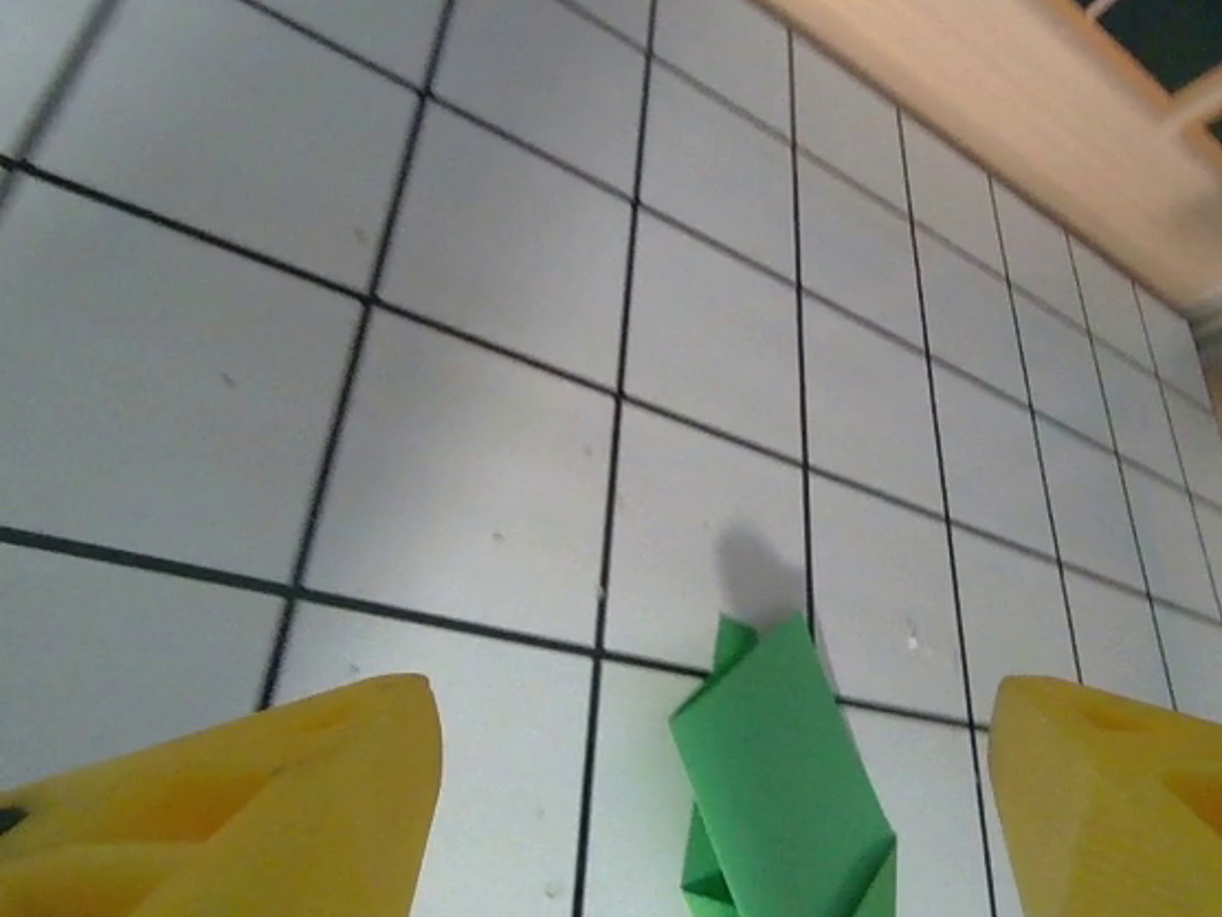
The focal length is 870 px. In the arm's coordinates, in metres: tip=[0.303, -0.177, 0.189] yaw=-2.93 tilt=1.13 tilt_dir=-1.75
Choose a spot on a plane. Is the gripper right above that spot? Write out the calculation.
Plane: pixel (785, 781)
Going straight down, the gripper lands at: (252, 822)
Offset right in the image ~ 0.173 m
Offset up in the image ~ 0.022 m
Image right, in the arm's axes = (cos(yaw), sin(yaw)) = (cos(-2.93), sin(-2.93)) = (-0.978, -0.210)
Image up, in the arm's axes = (-sin(yaw), cos(yaw)) = (0.210, -0.978)
Move = offset right * image right + offset up * image up = 0.173 * (-0.978, -0.210) + 0.022 * (0.210, -0.978) = (-0.165, -0.058) m
Target = tip + move = (0.303, -0.177) + (-0.165, -0.058) = (0.138, -0.235) m
Distance to move = sqrt((-0.165)**2 + (-0.058)**2) = 0.175 m
Lined up (within 0.02 m)? 0.175 >= 0.02, so no
